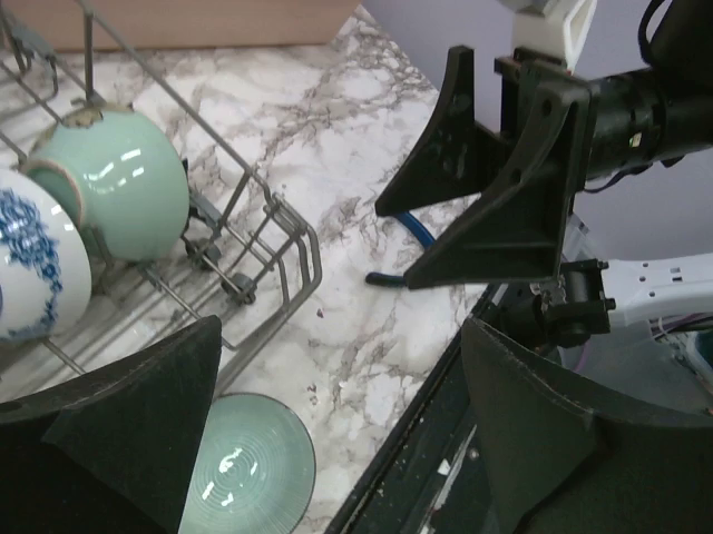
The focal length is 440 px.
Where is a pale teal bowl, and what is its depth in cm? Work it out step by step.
Pixel: (107, 164)
Opposite edges: (72, 221), (169, 140)
Size in the image = √((169 − 72)² + (221 − 140)²) = 126 px
Physical size ≈ 8.3 cm
Distance from the camera = focal length × physical size / size in the image = 440 × 8.3 / 126 = 29.0 cm
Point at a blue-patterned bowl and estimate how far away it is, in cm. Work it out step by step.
Pixel: (46, 275)
Opposite edges: (45, 191), (45, 335)
Size in the image = 335 − 191 = 144 px
Physical size ≈ 9.0 cm
Distance from the camera = focal length × physical size / size in the image = 440 × 9.0 / 144 = 27.5 cm
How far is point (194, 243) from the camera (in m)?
0.419
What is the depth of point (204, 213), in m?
0.359
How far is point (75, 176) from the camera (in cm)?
27.0
